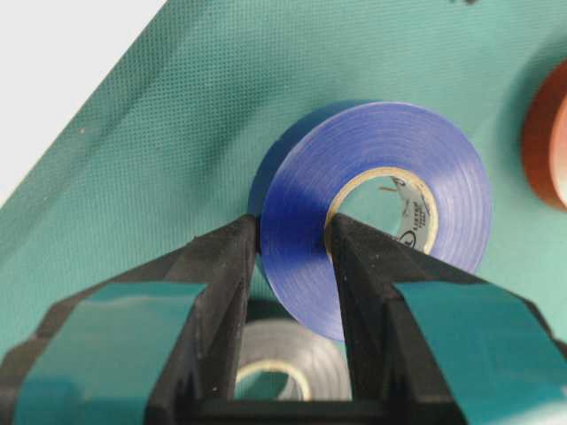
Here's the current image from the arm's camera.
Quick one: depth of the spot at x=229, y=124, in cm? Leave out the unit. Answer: 19.8
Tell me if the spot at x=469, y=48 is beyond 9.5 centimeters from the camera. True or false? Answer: true
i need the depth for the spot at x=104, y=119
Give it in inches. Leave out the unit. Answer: 7.3
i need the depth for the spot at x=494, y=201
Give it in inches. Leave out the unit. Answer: 9.5
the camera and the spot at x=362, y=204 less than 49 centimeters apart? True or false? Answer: true
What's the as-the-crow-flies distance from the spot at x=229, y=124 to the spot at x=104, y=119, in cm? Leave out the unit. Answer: 4.2
